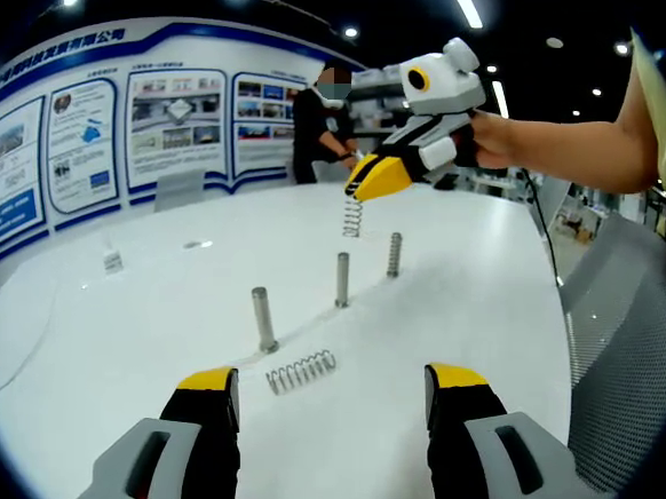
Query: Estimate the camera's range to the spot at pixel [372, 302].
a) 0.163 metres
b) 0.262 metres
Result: b)
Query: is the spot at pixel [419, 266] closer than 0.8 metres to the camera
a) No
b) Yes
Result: b)
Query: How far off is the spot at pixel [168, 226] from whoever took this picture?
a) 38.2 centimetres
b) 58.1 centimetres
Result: b)
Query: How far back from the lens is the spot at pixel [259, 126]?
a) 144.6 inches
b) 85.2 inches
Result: b)
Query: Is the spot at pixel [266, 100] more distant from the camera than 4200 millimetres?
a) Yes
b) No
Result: b)
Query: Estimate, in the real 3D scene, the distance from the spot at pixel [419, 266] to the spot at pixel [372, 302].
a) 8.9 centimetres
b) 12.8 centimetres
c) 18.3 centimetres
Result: b)
